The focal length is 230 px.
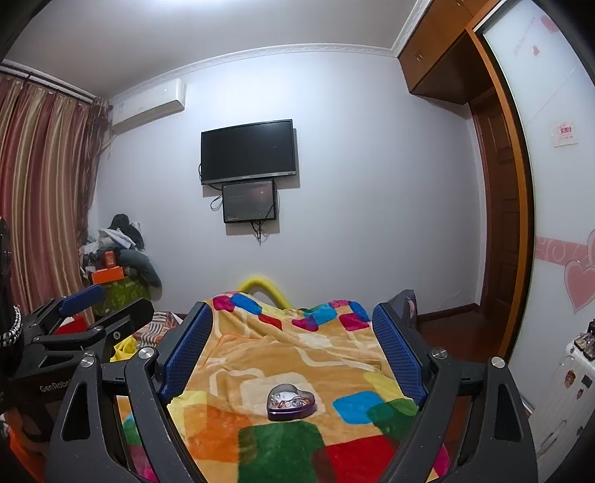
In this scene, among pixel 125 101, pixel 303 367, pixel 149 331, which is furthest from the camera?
pixel 125 101

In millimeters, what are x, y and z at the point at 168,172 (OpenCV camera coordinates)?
(-1032, -625, 1686)

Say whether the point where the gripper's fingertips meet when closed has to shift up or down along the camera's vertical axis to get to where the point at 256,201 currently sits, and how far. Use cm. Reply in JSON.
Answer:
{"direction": "up", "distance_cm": 34.8}

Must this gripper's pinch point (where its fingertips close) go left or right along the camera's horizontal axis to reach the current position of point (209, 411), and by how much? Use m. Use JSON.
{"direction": "left", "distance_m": 0.162}

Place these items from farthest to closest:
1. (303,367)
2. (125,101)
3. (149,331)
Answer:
(125,101)
(149,331)
(303,367)

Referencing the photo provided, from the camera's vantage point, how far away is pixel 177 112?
162.0cm

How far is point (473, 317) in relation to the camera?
1568 millimetres

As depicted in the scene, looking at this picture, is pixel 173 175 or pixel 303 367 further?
pixel 173 175

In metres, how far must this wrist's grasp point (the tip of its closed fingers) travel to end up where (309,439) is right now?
0.349

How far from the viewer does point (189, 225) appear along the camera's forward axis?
5.664 feet

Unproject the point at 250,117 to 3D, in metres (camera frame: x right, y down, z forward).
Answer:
(-0.316, -1.016, 1.601)

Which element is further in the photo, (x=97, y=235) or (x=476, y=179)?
(x=97, y=235)

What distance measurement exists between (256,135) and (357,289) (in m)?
1.397

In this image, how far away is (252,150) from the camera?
1561mm

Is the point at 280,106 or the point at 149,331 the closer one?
the point at 149,331

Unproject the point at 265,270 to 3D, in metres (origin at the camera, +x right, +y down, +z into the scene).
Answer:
(-0.184, 0.188, 1.734)

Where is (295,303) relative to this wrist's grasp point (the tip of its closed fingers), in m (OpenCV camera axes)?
(0.044, 0.411, 1.622)

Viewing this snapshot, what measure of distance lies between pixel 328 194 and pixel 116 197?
1986mm

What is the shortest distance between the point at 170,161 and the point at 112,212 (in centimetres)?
83.6

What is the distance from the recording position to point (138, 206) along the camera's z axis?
1.733 m

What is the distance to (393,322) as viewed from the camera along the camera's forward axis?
0.111 metres

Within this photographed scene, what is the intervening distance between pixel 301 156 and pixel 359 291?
112.3 cm

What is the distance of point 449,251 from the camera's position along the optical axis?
1.636 meters

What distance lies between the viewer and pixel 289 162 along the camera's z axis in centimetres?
156.1

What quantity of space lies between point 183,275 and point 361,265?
144.1 cm

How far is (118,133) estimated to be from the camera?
1675mm

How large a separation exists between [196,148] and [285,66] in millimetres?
1041
